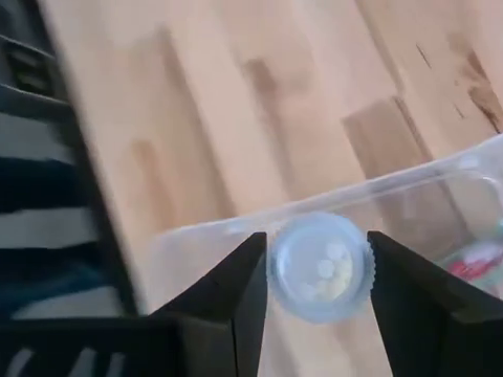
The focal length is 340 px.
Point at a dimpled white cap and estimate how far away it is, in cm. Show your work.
Location: (320, 257)
Opposite edges: (320, 213), (320, 322)
Size in pixels = 322 − 213 = 109 px
Actual size ≈ 3.0 cm
Depth = focal length × actual size / size in pixels = 340 × 3.0 / 109 = 9.4 cm
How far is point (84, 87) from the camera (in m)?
0.263
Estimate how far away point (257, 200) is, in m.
0.228
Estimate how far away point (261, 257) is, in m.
0.087
